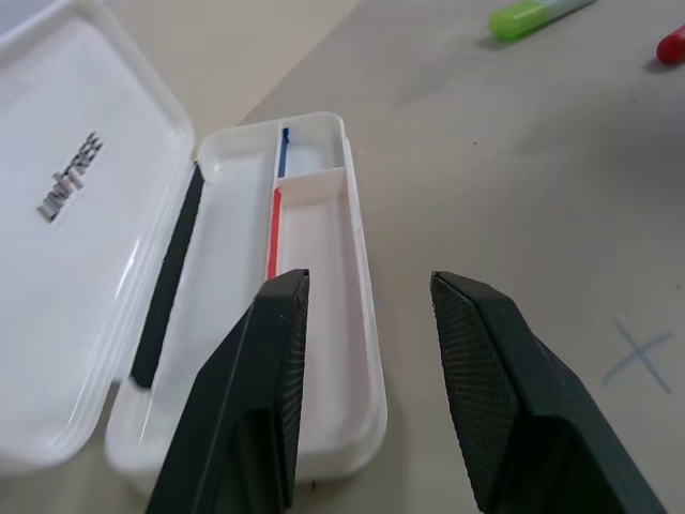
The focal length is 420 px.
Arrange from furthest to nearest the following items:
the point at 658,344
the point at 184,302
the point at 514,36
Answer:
the point at 514,36 → the point at 184,302 → the point at 658,344

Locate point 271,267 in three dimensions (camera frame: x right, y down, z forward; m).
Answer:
(-0.030, 0.004, 0.183)

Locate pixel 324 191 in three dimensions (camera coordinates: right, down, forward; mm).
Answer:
(-9, -35, 216)

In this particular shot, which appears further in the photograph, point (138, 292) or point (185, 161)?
point (185, 161)

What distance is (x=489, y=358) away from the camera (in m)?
0.068

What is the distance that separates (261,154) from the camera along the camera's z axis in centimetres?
25.8

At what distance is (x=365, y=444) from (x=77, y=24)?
20.0 centimetres

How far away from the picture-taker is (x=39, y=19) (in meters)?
0.153

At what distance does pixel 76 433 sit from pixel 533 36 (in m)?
0.375

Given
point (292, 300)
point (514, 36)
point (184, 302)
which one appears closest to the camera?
point (292, 300)

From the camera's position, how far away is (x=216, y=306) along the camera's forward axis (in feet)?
0.591

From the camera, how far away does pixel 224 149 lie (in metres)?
0.260

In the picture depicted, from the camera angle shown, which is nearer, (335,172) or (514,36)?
(335,172)

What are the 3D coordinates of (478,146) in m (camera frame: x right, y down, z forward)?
(0.076, -0.062, 0.232)

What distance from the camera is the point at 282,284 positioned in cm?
8.9

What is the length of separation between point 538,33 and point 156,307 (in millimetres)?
337

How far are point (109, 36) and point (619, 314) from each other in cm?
24.5

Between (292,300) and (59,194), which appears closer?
(292,300)

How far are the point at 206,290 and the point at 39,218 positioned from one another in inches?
2.77

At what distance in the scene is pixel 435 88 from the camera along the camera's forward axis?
0.293 meters

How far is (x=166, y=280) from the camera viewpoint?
0.181 meters

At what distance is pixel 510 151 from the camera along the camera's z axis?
224mm
